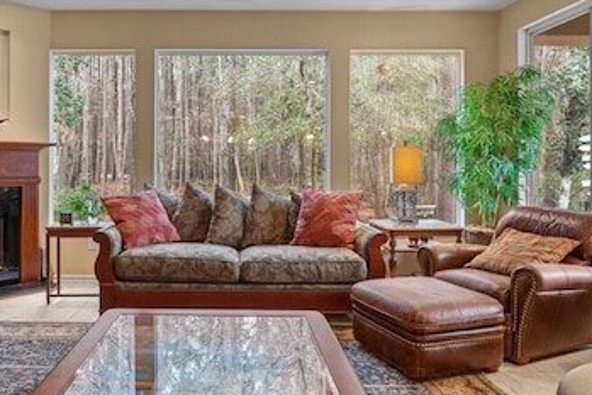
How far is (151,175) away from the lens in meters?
5.07

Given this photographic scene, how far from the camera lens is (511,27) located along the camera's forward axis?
5.25 m

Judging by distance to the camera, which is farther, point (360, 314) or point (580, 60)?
point (580, 60)

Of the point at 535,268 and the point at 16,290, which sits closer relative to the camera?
the point at 535,268

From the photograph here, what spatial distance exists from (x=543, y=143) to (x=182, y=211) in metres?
3.18

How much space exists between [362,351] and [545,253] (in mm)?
1289

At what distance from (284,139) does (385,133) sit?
102cm

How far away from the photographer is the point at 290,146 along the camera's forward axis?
528 centimetres

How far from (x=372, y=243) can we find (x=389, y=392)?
4.18 ft

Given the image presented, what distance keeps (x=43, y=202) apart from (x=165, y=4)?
2.25 meters

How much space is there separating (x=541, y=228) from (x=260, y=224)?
1.99m

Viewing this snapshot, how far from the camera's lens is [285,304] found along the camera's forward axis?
12.5 feet

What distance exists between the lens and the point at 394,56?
213 inches

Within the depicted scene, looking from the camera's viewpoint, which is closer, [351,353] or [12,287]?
[351,353]

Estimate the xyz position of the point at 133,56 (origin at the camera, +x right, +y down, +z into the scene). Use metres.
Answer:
(-1.62, -1.40, 4.98)

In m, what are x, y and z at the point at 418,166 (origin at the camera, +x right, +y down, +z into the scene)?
(1.03, -0.28, 4.76)

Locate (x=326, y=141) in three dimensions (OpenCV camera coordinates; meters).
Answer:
(0.28, -0.56, 5.29)

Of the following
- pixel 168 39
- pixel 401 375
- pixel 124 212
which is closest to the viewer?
pixel 401 375

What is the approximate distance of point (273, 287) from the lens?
12.5ft

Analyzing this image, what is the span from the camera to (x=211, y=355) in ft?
6.98

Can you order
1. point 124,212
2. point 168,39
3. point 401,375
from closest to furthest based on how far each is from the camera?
1. point 401,375
2. point 124,212
3. point 168,39

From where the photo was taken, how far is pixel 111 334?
2.29 metres

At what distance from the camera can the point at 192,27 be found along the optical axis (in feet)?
16.4
